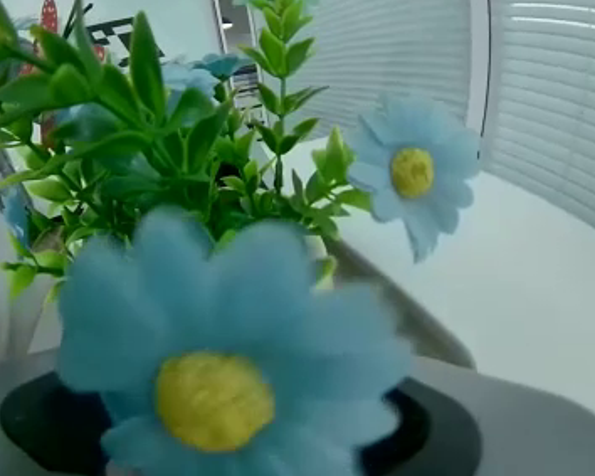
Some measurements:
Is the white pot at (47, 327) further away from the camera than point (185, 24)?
No
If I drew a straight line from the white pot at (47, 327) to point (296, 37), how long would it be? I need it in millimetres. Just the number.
1084
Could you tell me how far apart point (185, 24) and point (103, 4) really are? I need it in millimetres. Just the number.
714
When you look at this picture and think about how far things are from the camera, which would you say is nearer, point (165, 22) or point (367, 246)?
point (367, 246)
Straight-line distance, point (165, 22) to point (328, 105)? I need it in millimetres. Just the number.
1781
